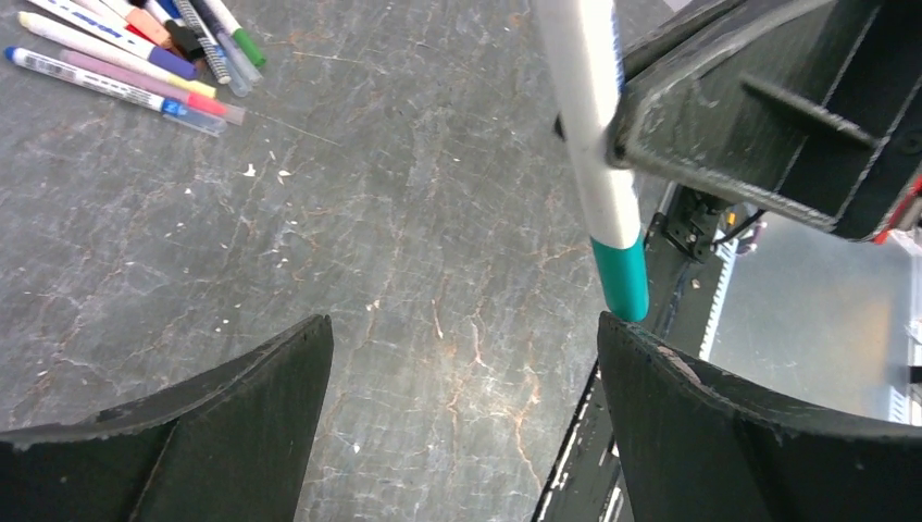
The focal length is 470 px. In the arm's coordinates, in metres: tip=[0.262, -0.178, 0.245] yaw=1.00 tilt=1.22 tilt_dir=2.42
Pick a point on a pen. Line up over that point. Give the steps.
Pen: at (52, 67)
Where the gripper would land: (342, 375)
Gap right in the picture ≈ -0.212 m
Gap up in the picture ≈ 0.197 m
Picture right, in the arm's axes = (cos(yaw), sin(yaw)) = (cos(1.00), sin(1.00)) = (0.540, 0.841)
Picture up, in the arm's axes = (-sin(yaw), cos(yaw)) = (-0.841, 0.540)
Move = gap right × picture right + gap up × picture up = -0.212 × (0.540, 0.841) + 0.197 × (-0.841, 0.540) = (-0.280, -0.072) m
Target = tip + move = (0.262, -0.178) + (-0.280, -0.072) = (-0.018, -0.250) m
Distance to move = √((-0.280)² + (-0.072)²) = 0.289 m
Lined up before the move (within 0.02 m)? 0.289 ≥ 0.02, so no
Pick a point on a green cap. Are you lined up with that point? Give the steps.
Green cap: at (241, 37)
Where the gripper would land: (342, 375)
Gap right in the picture ≈ -0.104 m
Gap up in the picture ≈ 0.268 m
Picture right, in the arm's axes = (cos(yaw), sin(yaw)) = (cos(1.00), sin(1.00)) = (0.540, 0.841)
Picture up, in the arm's axes = (-sin(yaw), cos(yaw)) = (-0.841, 0.540)
Move = gap right × picture right + gap up × picture up = -0.104 × (0.540, 0.841) + 0.268 × (-0.841, 0.540) = (-0.282, 0.057) m
Target = tip + move = (0.262, -0.178) + (-0.282, 0.057) = (-0.020, -0.121) m
Distance to move = √((-0.282)² + 0.057²) = 0.288 m
Lined up (within 0.02 m)? 0.288 ≥ 0.02, so no
